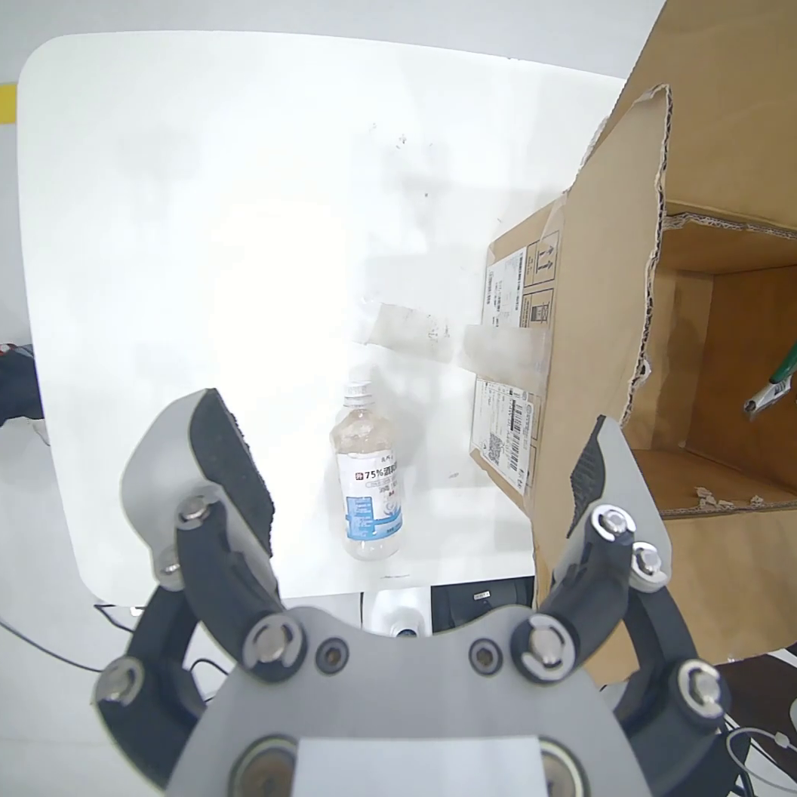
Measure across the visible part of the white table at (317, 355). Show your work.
True size ≈ 59.8 cm
Opposite edges: (317, 36), (317, 595)
Apparent size = 595 − 36 = 559 px
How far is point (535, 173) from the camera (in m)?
0.376
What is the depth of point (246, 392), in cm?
37.6
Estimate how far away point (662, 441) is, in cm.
46.3
